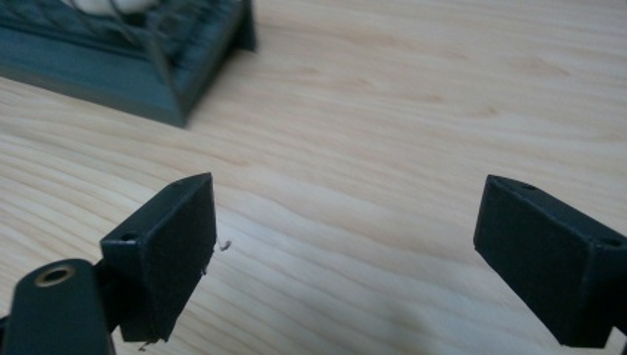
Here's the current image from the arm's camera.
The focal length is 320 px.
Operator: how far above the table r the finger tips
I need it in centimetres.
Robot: 3.6
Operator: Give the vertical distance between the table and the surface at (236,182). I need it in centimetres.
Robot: 0.0
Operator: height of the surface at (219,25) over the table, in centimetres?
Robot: 3.4
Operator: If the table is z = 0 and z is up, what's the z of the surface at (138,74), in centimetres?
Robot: 1.9
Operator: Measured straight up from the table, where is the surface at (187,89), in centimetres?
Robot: 1.7
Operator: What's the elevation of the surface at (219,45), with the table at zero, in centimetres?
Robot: 2.5
